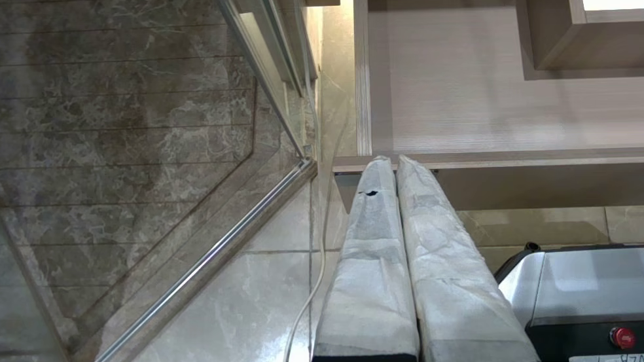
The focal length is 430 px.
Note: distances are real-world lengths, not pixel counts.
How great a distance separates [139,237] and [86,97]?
0.339m

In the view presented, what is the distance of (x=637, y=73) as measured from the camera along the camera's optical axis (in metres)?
0.572

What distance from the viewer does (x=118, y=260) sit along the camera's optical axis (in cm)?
83.7

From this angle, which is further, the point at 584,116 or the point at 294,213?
the point at 294,213

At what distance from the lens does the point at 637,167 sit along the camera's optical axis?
36.6cm

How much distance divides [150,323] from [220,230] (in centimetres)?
20.5

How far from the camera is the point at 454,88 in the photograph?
23.57 inches

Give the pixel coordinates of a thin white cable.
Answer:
(305, 306)

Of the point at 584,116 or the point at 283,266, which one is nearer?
the point at 584,116

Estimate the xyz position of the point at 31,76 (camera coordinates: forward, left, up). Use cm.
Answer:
(97.2, 62.6, 22.5)

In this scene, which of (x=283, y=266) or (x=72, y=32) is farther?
(x=72, y=32)

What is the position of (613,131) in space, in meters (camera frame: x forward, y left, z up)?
(0.557, -0.405, 0.070)

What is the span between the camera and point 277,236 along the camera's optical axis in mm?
832

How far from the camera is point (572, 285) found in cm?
53.0

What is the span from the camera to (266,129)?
888 millimetres

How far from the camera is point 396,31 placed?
630 millimetres

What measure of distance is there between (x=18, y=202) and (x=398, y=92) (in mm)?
791

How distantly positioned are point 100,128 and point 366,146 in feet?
2.308
